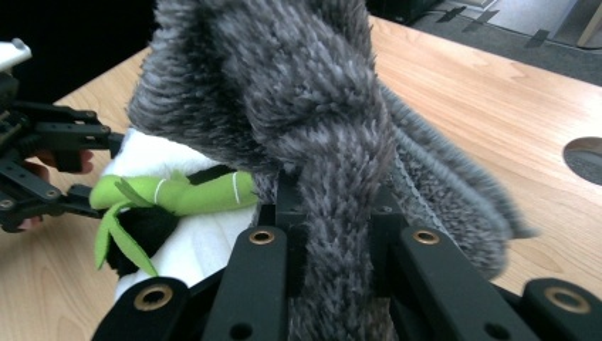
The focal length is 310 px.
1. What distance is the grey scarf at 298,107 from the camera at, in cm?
7.4
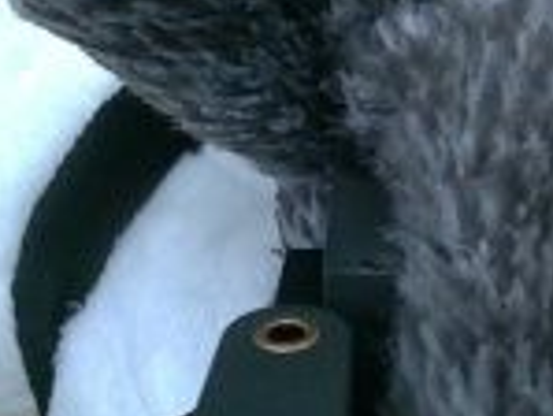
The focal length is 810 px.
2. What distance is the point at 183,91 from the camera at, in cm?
9.6
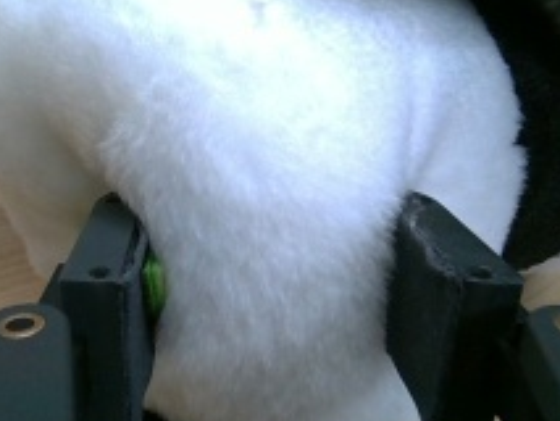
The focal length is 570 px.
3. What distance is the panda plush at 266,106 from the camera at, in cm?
8.4
